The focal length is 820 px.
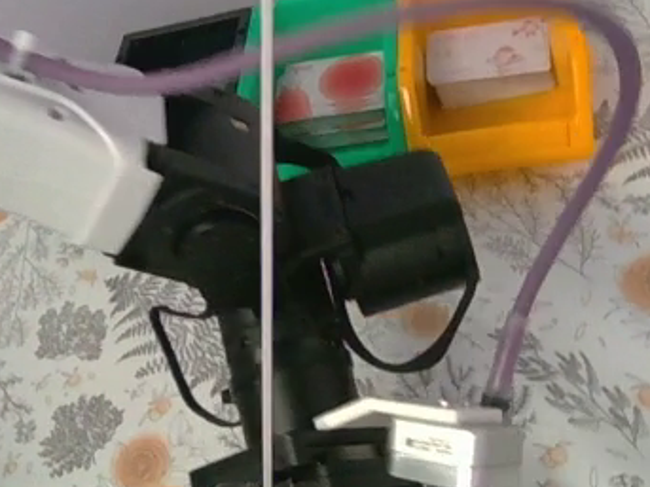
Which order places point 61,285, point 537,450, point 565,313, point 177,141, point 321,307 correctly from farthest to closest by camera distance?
point 61,285 > point 565,313 > point 537,450 > point 321,307 > point 177,141

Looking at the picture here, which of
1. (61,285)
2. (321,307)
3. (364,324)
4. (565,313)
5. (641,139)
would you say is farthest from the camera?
(61,285)

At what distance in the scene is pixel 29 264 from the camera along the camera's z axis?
26.35 inches

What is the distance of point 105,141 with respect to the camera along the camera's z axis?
28.9 cm

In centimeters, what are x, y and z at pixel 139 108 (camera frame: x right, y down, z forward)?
(-7.3, -5.2, 31.0)

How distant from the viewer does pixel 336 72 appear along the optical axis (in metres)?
0.65

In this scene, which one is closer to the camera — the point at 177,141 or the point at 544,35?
the point at 177,141

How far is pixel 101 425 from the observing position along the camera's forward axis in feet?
1.79

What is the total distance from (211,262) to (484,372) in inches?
9.14

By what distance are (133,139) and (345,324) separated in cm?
13.7

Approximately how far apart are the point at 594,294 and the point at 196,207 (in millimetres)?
296

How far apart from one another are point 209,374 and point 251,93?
211mm

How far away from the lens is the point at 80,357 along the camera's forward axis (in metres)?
0.59

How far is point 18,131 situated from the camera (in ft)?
0.92

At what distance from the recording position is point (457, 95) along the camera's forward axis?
622 mm

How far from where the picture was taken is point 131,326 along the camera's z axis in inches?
23.44

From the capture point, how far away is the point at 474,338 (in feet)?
1.68

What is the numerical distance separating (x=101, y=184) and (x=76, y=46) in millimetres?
509

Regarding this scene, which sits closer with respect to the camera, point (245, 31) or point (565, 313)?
point (565, 313)

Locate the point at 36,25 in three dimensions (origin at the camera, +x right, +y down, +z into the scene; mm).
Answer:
(-263, -198, 718)

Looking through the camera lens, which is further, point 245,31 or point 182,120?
point 245,31

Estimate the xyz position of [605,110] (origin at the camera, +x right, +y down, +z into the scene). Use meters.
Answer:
(0.200, -0.096, 0.600)

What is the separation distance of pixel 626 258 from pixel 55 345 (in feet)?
1.33
